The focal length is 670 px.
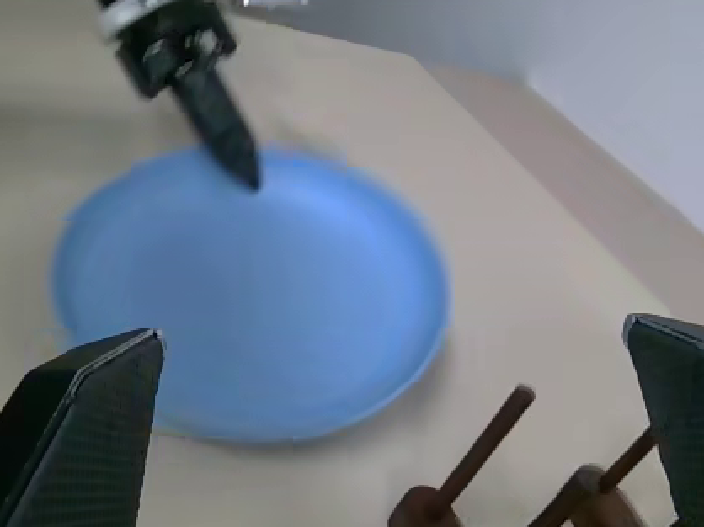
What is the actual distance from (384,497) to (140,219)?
19.2 centimetres

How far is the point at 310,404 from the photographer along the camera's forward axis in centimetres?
29.3

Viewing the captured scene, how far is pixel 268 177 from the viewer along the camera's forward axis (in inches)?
15.92

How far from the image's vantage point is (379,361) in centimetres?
32.9

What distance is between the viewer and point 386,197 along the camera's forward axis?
40.8 cm

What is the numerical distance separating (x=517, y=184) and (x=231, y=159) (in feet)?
1.044

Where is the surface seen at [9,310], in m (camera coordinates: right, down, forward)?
(-0.152, 0.021, 0.290)

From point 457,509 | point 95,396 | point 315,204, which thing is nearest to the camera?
point 95,396

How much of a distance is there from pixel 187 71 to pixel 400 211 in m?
0.143

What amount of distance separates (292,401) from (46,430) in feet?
0.761

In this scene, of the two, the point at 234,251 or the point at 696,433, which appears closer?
the point at 696,433

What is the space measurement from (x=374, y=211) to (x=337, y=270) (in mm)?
51

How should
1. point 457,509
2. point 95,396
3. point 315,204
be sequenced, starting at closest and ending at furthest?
1. point 95,396
2. point 457,509
3. point 315,204

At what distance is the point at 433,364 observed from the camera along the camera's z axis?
37.5 centimetres

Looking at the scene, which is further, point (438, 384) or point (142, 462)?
point (438, 384)

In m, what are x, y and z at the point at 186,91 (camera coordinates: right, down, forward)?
(-0.088, -0.092, 0.359)

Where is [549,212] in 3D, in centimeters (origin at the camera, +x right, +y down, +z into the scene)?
(17.3, -4.4, 58.6)

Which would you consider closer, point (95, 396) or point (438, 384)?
point (95, 396)

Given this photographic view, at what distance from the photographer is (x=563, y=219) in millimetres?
587

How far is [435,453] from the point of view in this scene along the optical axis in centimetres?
31.0

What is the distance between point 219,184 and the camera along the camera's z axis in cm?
39.1

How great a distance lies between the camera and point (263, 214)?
392 mm

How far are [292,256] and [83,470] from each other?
30.9 cm
